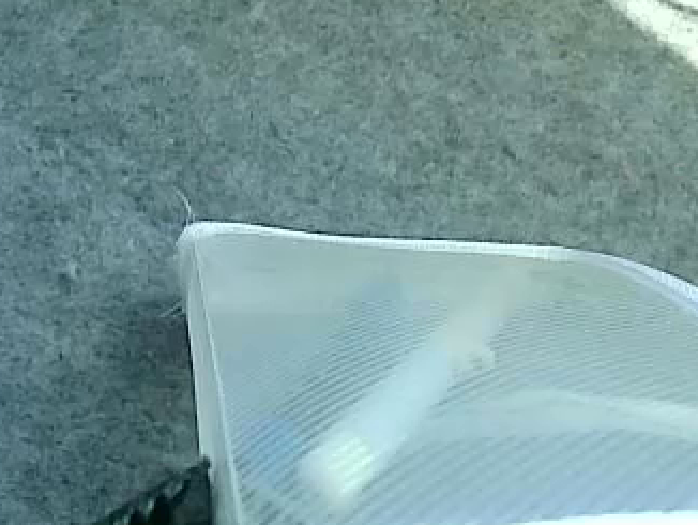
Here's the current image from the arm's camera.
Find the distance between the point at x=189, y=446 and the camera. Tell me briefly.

The point at x=189, y=446 is at a depth of 0.289 meters.

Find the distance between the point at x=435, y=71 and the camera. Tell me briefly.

The point at x=435, y=71 is at a depth of 0.346 meters.

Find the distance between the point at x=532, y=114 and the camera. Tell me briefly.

The point at x=532, y=114 is at a depth of 0.346 meters.

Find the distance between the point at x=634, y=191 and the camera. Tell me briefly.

The point at x=634, y=191 is at a depth of 0.342 meters.

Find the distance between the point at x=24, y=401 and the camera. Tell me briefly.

The point at x=24, y=401 is at a depth of 0.286 meters.

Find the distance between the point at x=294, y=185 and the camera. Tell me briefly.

The point at x=294, y=185 is at a depth of 0.324 meters.

